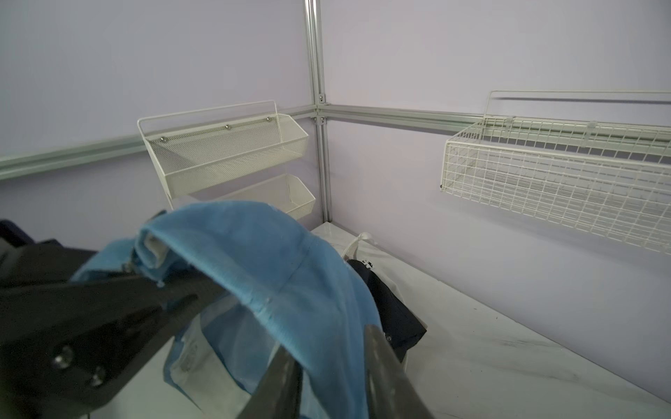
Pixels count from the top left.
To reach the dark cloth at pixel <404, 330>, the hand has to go right.
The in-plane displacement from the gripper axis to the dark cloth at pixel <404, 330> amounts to 12.9 cm to the right and 29.1 cm down.
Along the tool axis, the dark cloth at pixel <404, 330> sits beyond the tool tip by 22.2 cm.
